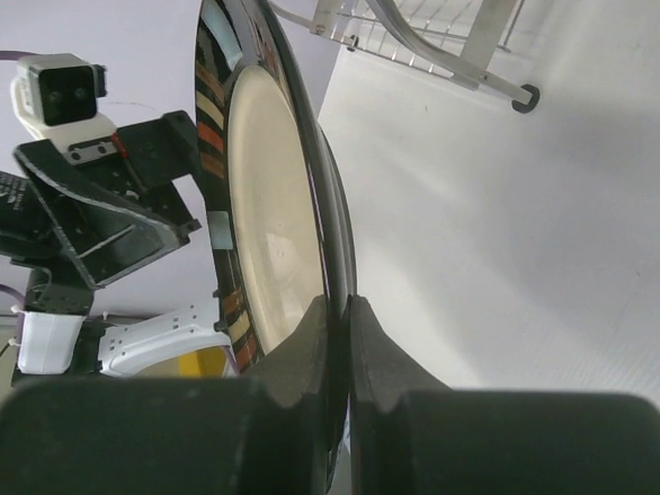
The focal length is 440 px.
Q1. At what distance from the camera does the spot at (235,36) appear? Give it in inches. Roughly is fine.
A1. 8 inches.

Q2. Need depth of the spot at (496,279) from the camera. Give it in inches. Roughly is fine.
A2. Its depth is about 15 inches.

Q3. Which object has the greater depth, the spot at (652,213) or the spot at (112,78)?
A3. The spot at (112,78) is farther.

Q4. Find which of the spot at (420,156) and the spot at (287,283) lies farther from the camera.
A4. The spot at (420,156) lies farther out.

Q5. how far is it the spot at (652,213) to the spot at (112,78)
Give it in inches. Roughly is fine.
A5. ~27 inches

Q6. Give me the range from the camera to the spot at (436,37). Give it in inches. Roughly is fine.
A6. The spot at (436,37) sits about 20 inches away.

